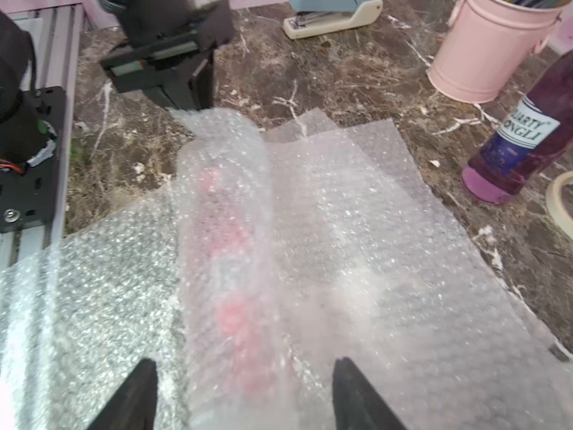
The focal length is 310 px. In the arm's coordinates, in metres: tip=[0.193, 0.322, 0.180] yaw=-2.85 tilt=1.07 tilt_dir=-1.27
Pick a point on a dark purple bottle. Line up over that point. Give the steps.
Dark purple bottle: at (552, 110)
Spot straight below the gripper: (248, 406)
Offset right in the image: about 0.237 m
Offset up in the image: about 0.180 m
Image right, in the arm's axes = (cos(yaw), sin(yaw)) = (cos(-2.85), sin(-2.85)) = (-0.958, -0.287)
Image up, in the arm's axes = (-sin(yaw), cos(yaw)) = (0.287, -0.958)
Move = offset right * image right + offset up * image up = 0.237 * (-0.958, -0.287) + 0.180 * (0.287, -0.958) = (-0.175, -0.240) m
Target = tip + move = (0.193, 0.322) + (-0.175, -0.240) = (0.018, 0.082) m
Length of the move = sqrt((-0.175)^2 + (-0.240)^2) = 0.297 m
Lined up before moving (within 0.02 m)? 0.297 >= 0.02, so no
